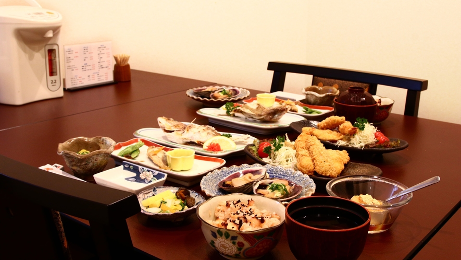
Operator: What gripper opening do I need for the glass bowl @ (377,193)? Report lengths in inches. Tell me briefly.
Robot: About 4.5 in, judging by the image.
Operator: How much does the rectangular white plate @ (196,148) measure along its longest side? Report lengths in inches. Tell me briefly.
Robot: It's about 9.1 in long.
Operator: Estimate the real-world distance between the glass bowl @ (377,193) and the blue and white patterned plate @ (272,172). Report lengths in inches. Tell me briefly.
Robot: Estimated: 6.7 in.
